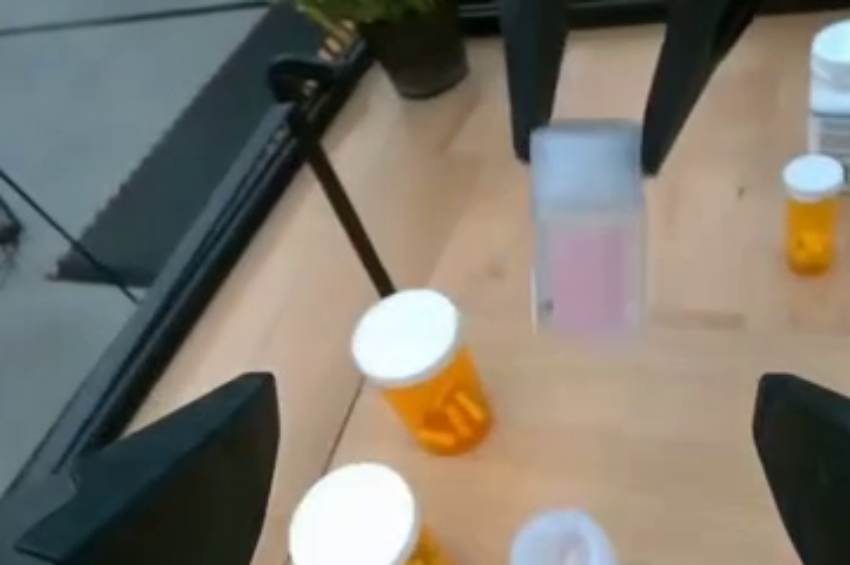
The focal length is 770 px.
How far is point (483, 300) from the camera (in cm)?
45.9
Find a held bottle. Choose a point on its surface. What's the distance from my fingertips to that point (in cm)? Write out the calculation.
Where the fingertips would meet: at (514, 418), depth: about 11.0 cm
Held bottle: at (587, 257), depth: about 21.2 cm
Forward = object depth - fingertip depth = 21.2 - 11.0 = 10.2 cm
Right of the fingertips: about 3.0 cm
Down from the fingertips: about -2.7 cm
Total distance = sqrt(forward^2 + right^2 + down^2) = sqrt(10.2^2 + 3.0^2 + (-2.7)^2) = 11.0 cm
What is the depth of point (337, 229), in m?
0.55
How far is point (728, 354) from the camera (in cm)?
33.0
